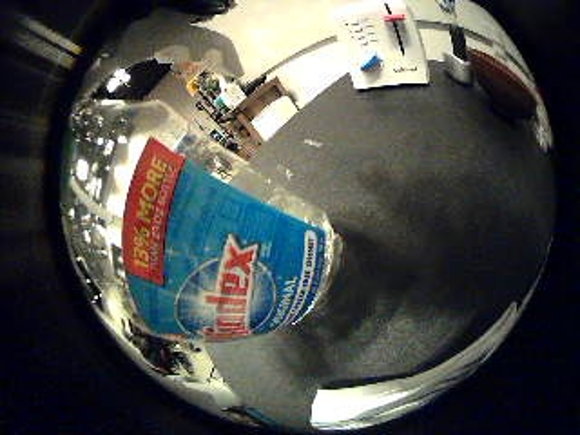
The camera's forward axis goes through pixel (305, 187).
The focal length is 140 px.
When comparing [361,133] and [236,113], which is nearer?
[361,133]

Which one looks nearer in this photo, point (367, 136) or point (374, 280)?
point (374, 280)

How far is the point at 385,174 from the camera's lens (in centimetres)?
12.8

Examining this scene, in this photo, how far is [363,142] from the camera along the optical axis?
0.167m

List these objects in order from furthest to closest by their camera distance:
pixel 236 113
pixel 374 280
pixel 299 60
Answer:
1. pixel 236 113
2. pixel 299 60
3. pixel 374 280

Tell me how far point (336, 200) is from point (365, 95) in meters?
0.243

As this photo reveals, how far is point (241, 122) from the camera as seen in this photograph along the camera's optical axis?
81.2 centimetres

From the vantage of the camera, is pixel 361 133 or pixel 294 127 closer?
pixel 361 133

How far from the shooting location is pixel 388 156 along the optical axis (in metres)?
0.137

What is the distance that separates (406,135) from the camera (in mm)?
140

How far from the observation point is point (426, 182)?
102 mm

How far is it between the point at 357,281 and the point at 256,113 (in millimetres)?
1049

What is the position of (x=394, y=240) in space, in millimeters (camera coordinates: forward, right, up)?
(93, 68, -44)

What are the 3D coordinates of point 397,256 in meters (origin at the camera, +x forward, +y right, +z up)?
(0.084, 0.068, -0.054)

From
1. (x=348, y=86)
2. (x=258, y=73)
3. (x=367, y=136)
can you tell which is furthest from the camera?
(x=258, y=73)

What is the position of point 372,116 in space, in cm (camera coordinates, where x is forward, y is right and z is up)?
(18.9, 10.1, 10.8)

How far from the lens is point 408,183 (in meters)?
0.111

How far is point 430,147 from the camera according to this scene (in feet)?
0.380

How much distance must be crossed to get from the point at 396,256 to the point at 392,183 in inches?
2.64

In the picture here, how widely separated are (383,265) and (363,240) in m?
0.027

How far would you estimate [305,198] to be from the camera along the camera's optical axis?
0.159m

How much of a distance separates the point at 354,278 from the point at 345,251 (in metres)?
0.024

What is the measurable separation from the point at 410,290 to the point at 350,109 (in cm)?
27.1
